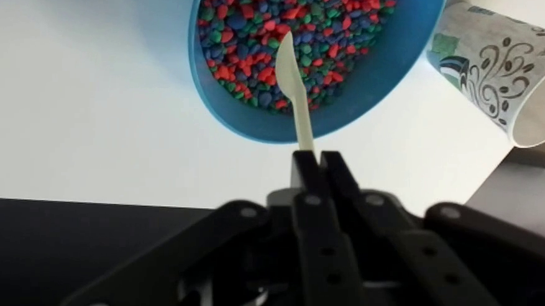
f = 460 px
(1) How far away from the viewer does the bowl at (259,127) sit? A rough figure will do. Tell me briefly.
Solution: 31 cm or so.
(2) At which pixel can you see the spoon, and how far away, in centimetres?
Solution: (289,76), 23 cm
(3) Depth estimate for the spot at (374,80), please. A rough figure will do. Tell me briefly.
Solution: About 34 cm.
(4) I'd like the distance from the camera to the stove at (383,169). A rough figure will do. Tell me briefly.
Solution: I can't spot any stove.
